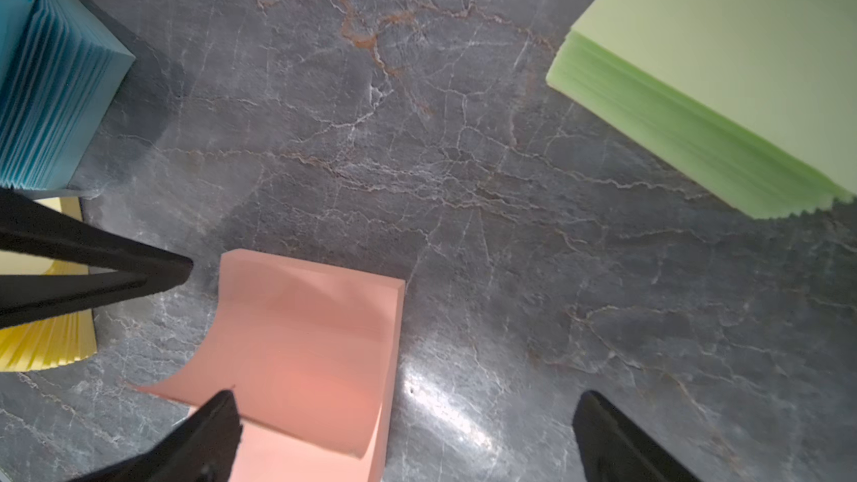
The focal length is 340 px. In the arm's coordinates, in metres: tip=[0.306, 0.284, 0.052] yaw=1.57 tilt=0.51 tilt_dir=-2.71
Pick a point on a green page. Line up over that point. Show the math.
Green page: at (740, 9)
Going straight down, the gripper lands at: (432, 350)
Gap right in the picture: about 0.094 m
Gap up in the picture: about 0.109 m
Picture right, in the arm's axes = (cos(yaw), sin(yaw)) = (cos(1.57), sin(1.57)) = (0.001, 1.000)
Picture up, in the arm's axes = (-sin(yaw), cos(yaw)) = (-1.000, 0.001)
Move = gap right * picture right + gap up * picture up = 0.094 * (0.001, 1.000) + 0.109 * (-1.000, 0.001) = (-0.109, 0.094) m
New position = tip + move = (0.306, 0.284) + (-0.109, 0.094) = (0.197, 0.378) m
Distance to move = sqrt((-0.109)^2 + 0.094^2) = 0.144 m
Lined up before moving (within 0.02 m)? 0.144 >= 0.02, so no
